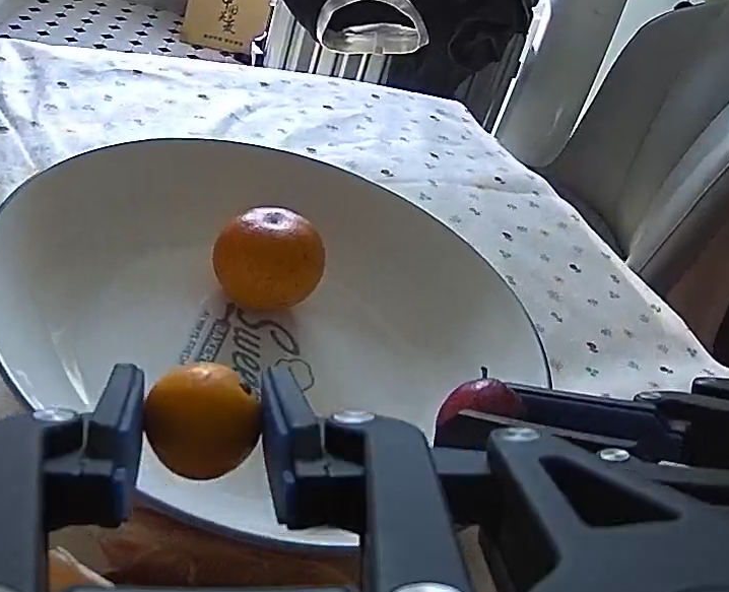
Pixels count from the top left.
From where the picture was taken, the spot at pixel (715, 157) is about 916 mm away.
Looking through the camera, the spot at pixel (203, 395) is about 129 mm away.
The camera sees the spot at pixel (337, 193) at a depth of 341 mm.
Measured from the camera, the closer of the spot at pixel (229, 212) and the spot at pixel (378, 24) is the spot at pixel (229, 212).
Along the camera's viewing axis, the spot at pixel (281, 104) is 483 mm out.
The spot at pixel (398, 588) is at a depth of 68 mm.
